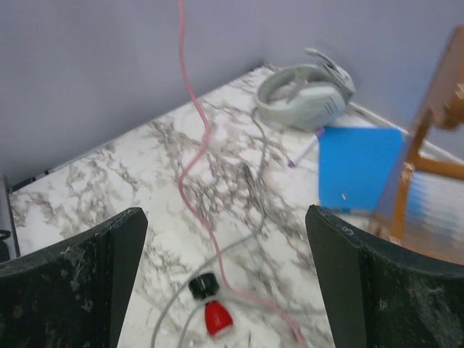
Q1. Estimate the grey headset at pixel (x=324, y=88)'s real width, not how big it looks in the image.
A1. roughly 17.9 cm

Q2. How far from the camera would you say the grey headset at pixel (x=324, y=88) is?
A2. roughly 54.6 cm

